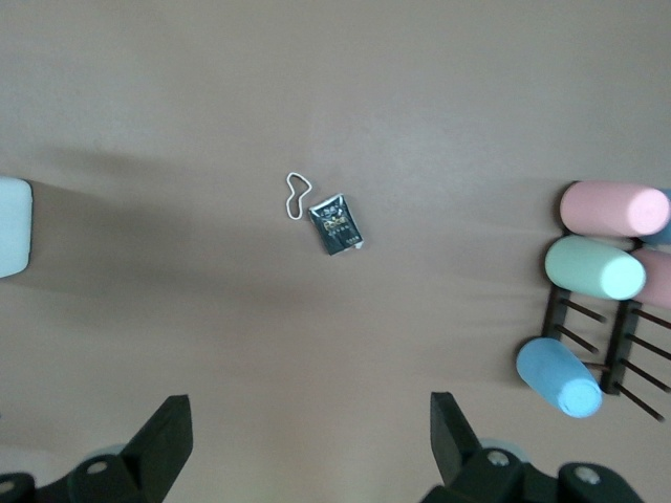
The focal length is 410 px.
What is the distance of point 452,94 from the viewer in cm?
55.7

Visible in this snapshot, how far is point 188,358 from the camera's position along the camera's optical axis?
63.1 centimetres

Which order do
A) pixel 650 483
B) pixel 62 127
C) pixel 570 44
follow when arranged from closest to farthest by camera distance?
pixel 570 44 → pixel 62 127 → pixel 650 483

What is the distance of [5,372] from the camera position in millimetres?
644

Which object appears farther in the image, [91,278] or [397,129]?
[91,278]

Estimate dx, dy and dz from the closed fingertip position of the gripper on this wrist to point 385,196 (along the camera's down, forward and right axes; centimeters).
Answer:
(-14.1, 41.9, 7.8)

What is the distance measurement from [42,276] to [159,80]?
1.144 ft

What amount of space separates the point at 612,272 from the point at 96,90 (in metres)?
0.717

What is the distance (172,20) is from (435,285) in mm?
526

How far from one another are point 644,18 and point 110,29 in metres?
0.720

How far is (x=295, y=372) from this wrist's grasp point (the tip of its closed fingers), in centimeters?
48.6

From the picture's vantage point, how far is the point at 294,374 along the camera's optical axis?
2.066 feet

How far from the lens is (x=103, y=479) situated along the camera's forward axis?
0.098 metres

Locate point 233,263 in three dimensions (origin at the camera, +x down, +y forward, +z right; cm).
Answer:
(1.6, 60.5, -15.6)

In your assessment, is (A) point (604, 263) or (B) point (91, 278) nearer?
(A) point (604, 263)

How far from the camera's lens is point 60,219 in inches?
23.70

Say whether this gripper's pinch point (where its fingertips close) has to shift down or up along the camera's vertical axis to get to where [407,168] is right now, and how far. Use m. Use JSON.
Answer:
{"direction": "up", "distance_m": 0.180}

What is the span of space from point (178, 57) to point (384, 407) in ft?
1.959

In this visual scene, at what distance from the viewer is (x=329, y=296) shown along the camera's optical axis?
0.609 metres

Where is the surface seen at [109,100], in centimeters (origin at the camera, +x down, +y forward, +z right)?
(-21.8, 57.2, -32.5)

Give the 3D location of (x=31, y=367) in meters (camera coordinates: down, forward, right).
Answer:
(0.182, 0.641, -0.488)

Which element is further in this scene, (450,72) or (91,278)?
(91,278)

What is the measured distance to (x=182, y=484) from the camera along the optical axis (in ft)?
2.186

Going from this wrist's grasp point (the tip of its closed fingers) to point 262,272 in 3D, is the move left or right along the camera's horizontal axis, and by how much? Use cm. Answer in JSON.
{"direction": "left", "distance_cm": 10.2}

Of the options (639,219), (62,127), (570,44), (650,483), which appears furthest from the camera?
(650,483)

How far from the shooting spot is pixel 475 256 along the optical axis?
0.592 metres

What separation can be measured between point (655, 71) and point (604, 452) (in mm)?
567
